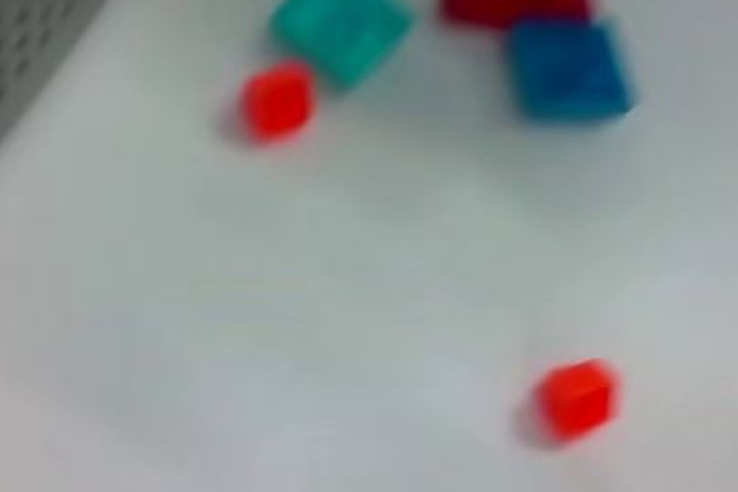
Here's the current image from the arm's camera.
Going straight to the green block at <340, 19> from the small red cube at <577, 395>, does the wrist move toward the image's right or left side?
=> left
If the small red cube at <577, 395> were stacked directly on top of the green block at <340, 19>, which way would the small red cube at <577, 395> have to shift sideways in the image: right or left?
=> left
